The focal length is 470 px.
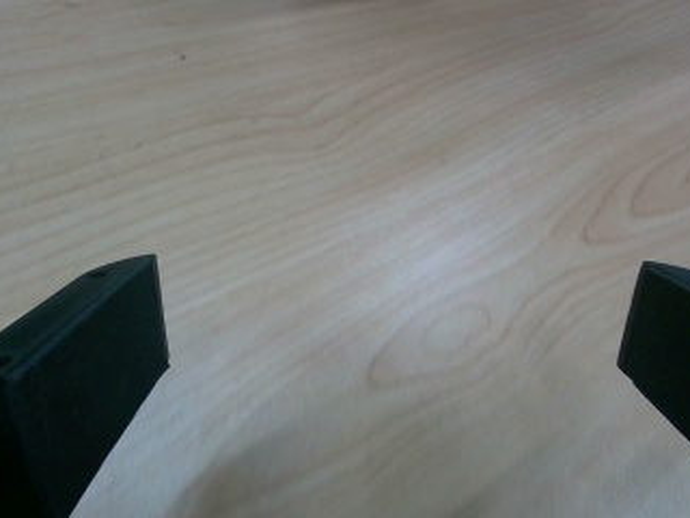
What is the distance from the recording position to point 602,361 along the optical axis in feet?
0.442

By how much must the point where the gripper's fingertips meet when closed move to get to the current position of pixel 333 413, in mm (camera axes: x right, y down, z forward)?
(-14, 33, 9)

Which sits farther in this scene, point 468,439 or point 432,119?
point 432,119

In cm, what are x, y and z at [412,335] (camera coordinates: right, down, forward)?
(2.0, 2.3, 13.8)

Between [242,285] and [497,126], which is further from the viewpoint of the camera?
[497,126]

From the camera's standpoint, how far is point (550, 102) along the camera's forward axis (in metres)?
0.222

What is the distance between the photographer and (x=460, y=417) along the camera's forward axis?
123 millimetres

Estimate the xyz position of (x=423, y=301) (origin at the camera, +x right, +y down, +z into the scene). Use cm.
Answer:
(2.5, 1.3, 14.5)

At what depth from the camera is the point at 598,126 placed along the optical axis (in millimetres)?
211

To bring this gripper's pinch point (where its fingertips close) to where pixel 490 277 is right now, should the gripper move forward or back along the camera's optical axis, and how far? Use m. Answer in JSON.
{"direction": "forward", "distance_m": 0.039}

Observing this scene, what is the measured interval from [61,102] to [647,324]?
0.758 feet

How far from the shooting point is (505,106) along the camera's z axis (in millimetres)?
218

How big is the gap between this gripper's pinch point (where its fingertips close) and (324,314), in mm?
33

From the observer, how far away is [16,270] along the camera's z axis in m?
0.146

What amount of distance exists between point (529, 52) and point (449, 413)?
214 mm

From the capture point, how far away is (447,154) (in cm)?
19.3

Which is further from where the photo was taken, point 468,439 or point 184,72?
point 184,72

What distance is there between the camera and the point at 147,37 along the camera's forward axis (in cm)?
24.6

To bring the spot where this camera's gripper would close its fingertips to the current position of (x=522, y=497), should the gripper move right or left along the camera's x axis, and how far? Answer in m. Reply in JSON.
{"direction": "right", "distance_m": 0.032}

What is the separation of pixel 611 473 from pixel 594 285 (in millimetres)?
60

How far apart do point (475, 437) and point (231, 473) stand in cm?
6.1

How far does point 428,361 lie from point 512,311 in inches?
1.31

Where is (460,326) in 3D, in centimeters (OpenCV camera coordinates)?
(3.5, 2.0, 14.0)

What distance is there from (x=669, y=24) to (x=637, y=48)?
0.049m

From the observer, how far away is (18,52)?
231mm

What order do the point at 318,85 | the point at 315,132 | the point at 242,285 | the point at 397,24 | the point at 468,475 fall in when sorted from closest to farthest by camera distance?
the point at 468,475 < the point at 242,285 < the point at 315,132 < the point at 318,85 < the point at 397,24

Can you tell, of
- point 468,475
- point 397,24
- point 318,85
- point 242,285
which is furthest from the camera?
point 397,24
